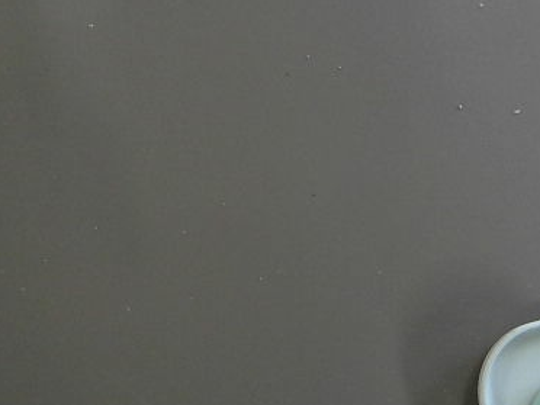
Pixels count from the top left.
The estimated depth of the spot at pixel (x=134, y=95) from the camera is 341 millimeters.
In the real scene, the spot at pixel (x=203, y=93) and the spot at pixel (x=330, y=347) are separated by 140 millimeters, point to point.
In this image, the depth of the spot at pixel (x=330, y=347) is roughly 332 millimeters.
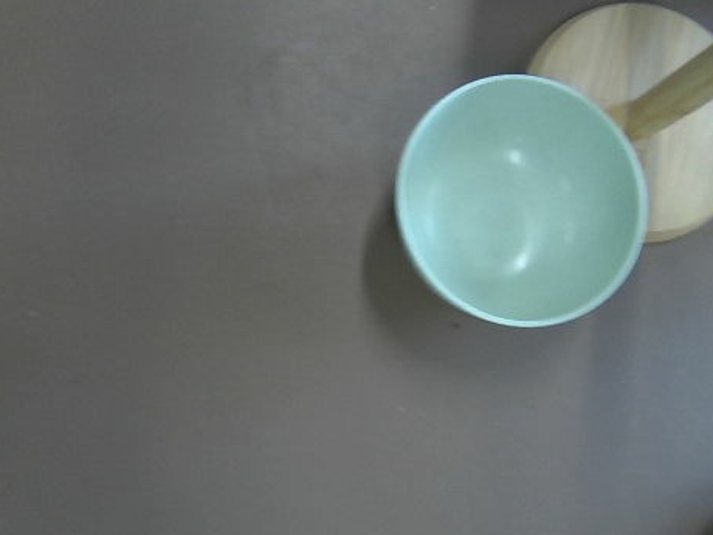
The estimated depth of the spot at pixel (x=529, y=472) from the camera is 409 millimeters.
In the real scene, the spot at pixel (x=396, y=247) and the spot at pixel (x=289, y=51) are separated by 131 millimeters, point to point.
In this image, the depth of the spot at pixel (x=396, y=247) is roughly 418 millimeters.
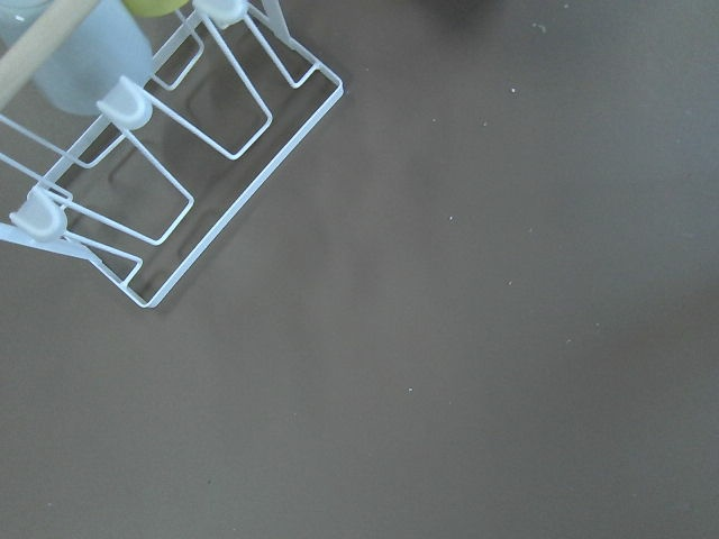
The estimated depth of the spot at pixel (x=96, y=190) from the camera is 411 millimeters.
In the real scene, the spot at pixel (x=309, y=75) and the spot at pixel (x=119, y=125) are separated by 194 millimeters, point to point.
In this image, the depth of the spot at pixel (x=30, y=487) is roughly 394 millimeters.
